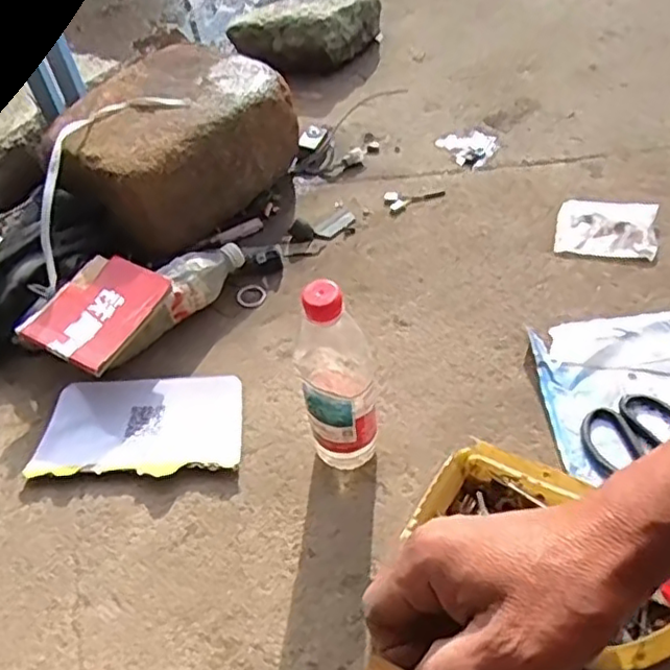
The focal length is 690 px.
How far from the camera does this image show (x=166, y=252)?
85.3cm

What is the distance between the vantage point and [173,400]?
0.73m

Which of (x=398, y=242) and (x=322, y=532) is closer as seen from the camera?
(x=322, y=532)

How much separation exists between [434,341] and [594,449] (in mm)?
201

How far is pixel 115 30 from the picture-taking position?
1.27 metres

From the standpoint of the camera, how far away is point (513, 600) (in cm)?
27.7

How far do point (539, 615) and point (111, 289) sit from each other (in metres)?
0.61

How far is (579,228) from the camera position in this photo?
82.5cm

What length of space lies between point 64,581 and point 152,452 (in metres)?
0.14

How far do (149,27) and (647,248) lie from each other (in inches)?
37.64

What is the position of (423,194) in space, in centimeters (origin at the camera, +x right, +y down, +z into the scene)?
(11.6, -18.5, 90.4)

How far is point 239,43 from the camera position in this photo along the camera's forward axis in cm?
108.9

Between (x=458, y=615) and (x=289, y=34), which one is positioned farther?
(x=289, y=34)

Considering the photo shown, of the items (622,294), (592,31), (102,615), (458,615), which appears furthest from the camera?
(592,31)

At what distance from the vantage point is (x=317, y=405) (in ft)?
2.01

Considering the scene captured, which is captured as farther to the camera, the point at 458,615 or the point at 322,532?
the point at 322,532

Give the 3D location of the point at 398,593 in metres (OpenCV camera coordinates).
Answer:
(0.028, 0.114, 0.304)

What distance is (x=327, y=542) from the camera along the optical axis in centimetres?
62.6

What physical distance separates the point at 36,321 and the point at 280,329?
0.859 ft

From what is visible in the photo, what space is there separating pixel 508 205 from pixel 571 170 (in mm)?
100

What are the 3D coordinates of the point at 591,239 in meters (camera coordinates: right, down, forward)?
(0.303, -0.113, 0.814)

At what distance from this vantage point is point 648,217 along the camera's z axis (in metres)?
0.80

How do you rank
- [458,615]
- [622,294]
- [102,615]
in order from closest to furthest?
[458,615]
[102,615]
[622,294]
